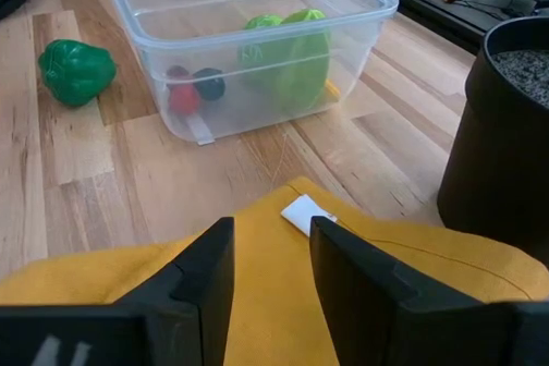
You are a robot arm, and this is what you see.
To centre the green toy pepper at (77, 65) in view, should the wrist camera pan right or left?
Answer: Left.
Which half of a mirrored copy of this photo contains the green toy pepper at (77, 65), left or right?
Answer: Right.
